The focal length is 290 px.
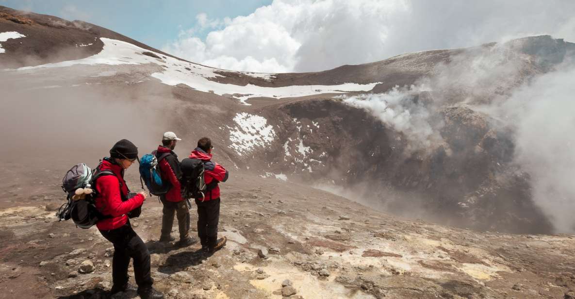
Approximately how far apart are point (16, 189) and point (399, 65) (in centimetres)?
5031

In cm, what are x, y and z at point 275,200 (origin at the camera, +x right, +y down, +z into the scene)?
(-49, 207, 1184)

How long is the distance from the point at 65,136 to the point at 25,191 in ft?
30.1

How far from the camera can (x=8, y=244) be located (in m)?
5.57

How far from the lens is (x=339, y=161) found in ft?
95.2

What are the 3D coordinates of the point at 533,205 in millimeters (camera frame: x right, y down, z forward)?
(19462, 4387, 23109)

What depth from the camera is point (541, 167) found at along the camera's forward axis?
23875mm

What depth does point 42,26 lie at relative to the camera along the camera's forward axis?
41438mm

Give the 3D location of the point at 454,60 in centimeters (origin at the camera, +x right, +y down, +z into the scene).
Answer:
(2322, -1232, 4072)

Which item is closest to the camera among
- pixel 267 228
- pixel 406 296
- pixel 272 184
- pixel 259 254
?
pixel 406 296

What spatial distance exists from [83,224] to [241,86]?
41.5 m

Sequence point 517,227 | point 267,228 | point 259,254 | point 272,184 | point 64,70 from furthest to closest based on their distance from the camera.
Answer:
point 64,70 → point 517,227 → point 272,184 → point 267,228 → point 259,254

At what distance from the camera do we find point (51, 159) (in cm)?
1324

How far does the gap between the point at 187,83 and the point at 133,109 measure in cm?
1355

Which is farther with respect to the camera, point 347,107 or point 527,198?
point 347,107

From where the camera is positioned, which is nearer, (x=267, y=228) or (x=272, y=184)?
(x=267, y=228)

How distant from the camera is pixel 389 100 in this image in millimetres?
33375

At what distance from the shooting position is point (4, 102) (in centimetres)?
1872

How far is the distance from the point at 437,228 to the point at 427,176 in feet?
61.9

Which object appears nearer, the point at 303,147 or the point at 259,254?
the point at 259,254

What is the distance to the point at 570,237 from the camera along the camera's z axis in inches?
351

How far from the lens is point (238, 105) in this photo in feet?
105

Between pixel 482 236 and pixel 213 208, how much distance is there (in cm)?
872
